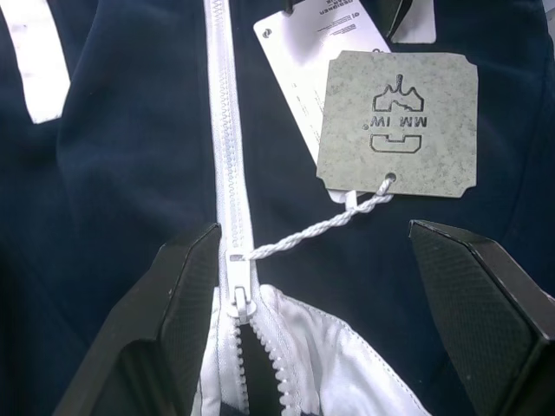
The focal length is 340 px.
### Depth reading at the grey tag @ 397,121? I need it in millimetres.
160

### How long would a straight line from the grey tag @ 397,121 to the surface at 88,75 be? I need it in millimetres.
162

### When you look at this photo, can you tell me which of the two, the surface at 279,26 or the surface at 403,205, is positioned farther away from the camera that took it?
surface at 279,26

